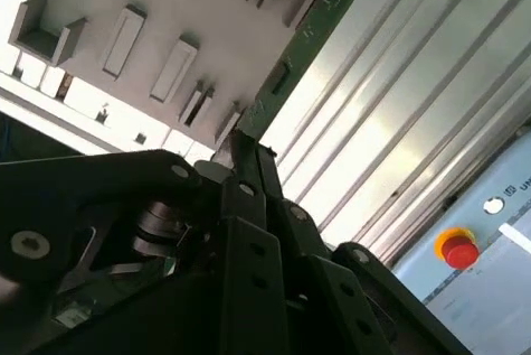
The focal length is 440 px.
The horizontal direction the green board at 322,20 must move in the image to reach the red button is right.
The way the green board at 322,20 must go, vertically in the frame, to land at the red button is down.
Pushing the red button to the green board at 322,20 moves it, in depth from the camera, closer
